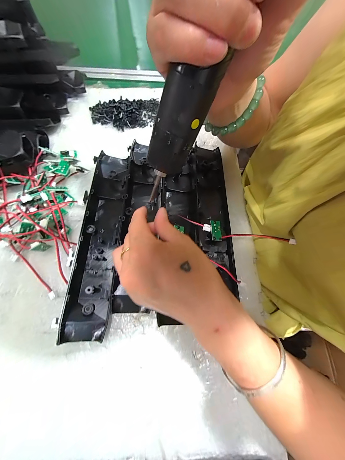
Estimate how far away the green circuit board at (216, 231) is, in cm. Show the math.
Edges: (215, 220), (217, 241)
Real size ≈ 2.9 cm
Size in pixels = √((217 − 215)² + (241 − 220)²) = 21 px
Focal length ≈ 160 px
Depth = focal length × real size ÷ size in pixels = 160 × 2.9 ÷ 21 = 22.1 cm
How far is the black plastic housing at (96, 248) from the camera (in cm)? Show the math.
Edges: (121, 159), (79, 341)
Real size ≈ 27.1 cm
Size in pixels = √((121 − 79)² + (341 − 159)²) = 187 px
Depth = focal length × real size ÷ size in pixels = 160 × 27.1 ÷ 187 = 23.2 cm
